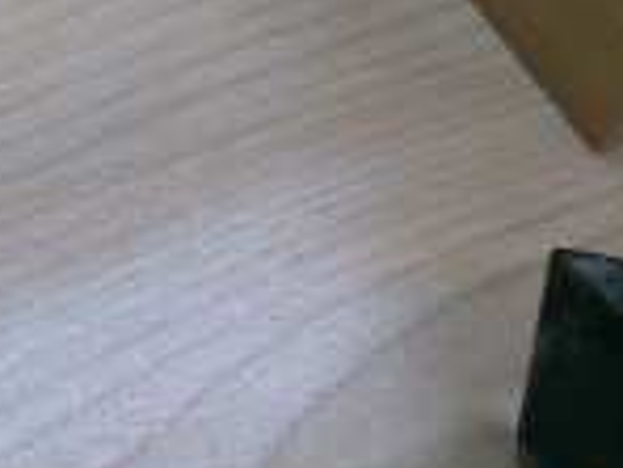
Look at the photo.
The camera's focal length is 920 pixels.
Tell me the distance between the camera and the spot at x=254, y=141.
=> Approx. 12.3 centimeters
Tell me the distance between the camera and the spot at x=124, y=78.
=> Approx. 12.4 centimeters
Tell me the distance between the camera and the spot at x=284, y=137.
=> Approx. 12.4 centimeters
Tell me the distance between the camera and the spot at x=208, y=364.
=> Approx. 10.6 centimeters
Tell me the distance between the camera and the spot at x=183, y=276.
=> Approx. 11.1 centimeters
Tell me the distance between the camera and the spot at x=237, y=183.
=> Approx. 11.9 centimeters
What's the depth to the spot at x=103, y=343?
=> Approx. 10.4 centimeters
